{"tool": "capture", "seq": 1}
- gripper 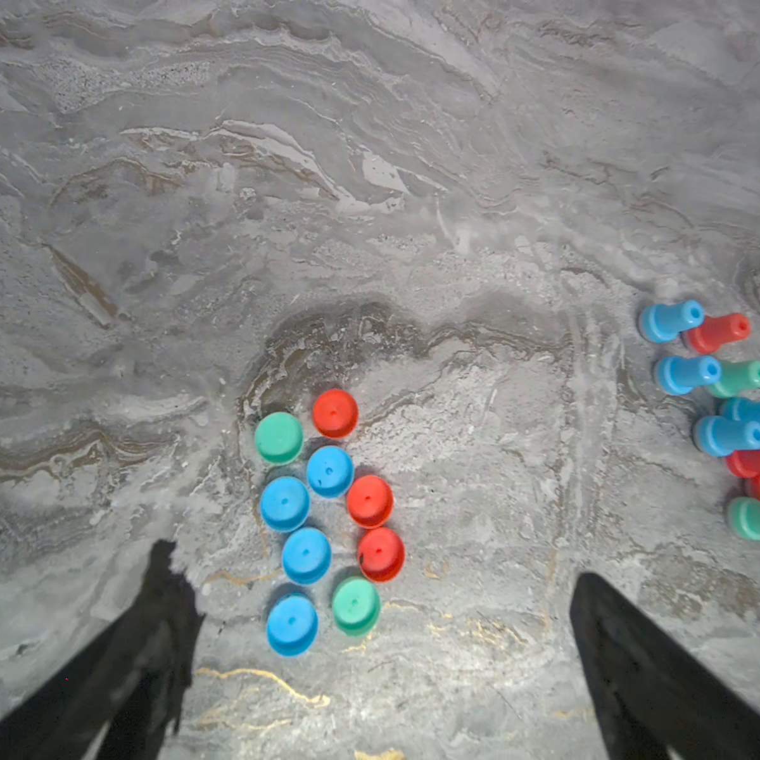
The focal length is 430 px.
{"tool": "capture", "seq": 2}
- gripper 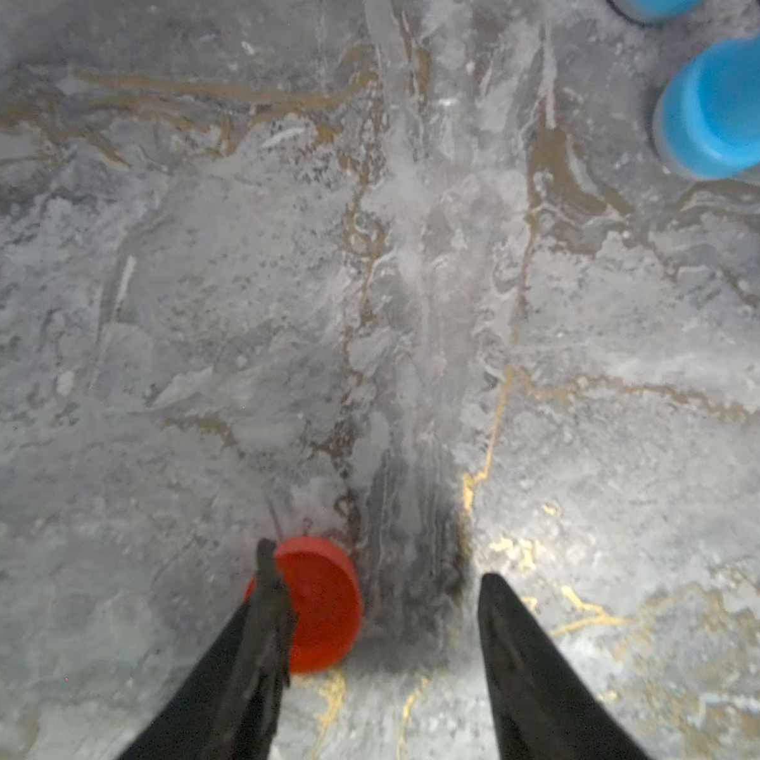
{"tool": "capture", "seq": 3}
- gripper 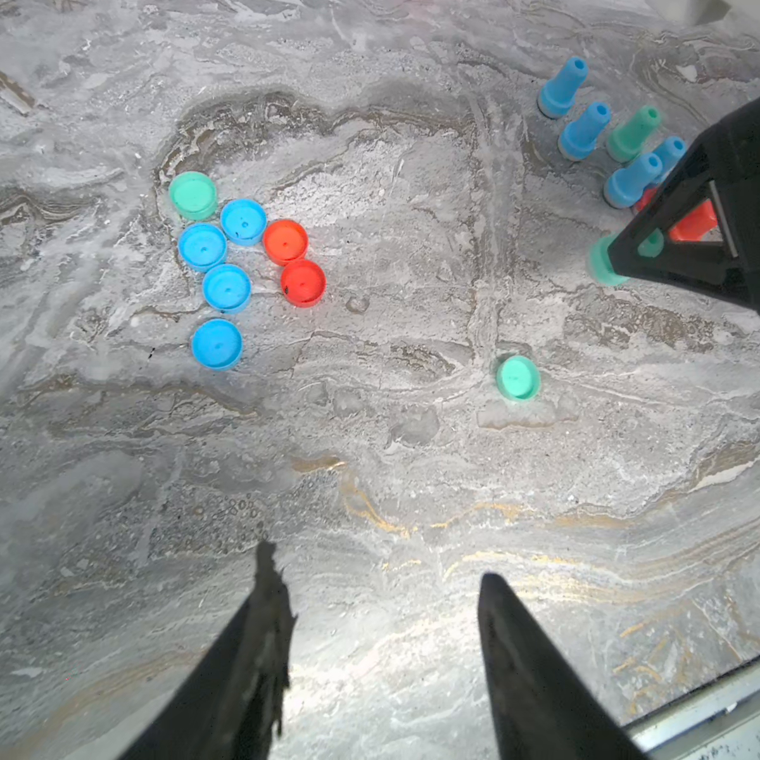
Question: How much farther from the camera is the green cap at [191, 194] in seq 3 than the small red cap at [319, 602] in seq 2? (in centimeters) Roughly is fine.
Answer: 16

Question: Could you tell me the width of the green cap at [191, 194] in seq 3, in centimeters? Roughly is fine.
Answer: 3

